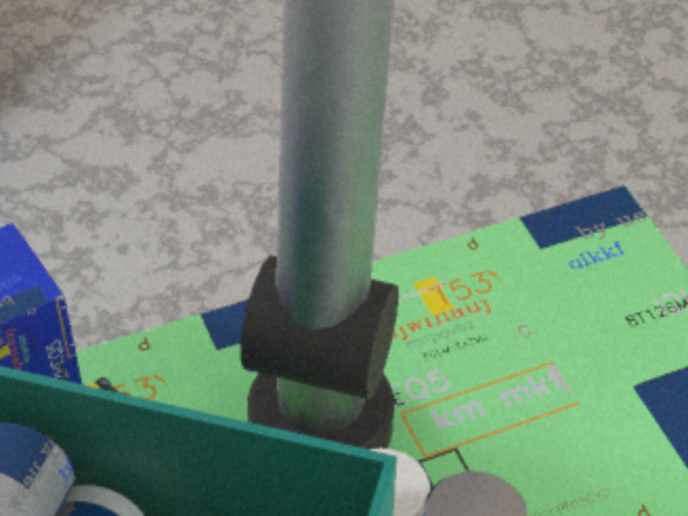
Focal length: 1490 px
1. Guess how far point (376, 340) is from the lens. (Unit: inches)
39.5 inches
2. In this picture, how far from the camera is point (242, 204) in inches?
95.2 inches
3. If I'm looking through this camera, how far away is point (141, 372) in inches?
45.8 inches
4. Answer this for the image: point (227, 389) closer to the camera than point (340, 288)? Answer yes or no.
no
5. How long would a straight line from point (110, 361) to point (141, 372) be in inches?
1.1 inches
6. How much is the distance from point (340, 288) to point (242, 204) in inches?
57.2 inches
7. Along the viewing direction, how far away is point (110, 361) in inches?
46.1 inches
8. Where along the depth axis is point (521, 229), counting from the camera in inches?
50.0 inches
